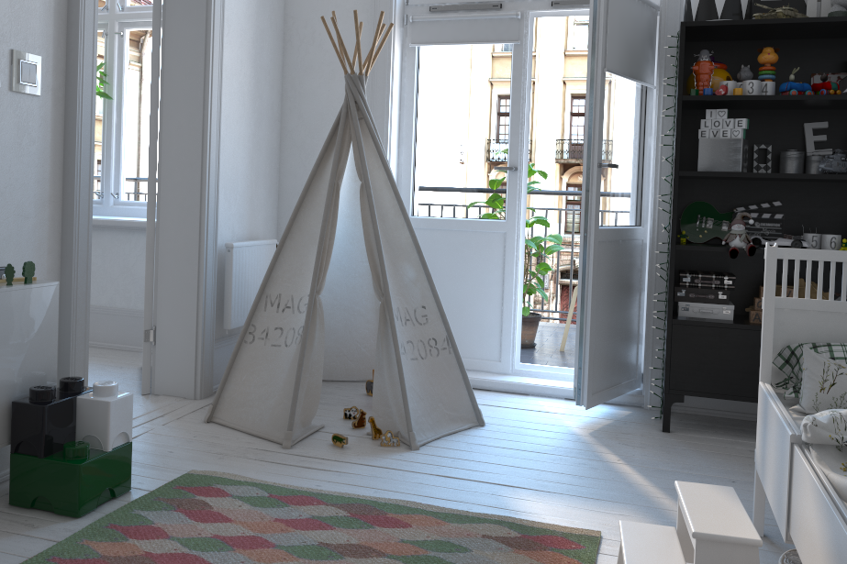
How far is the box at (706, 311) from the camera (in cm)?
345.3
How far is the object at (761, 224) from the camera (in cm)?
345.4
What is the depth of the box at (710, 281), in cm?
345.1
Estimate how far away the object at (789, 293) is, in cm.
338.5
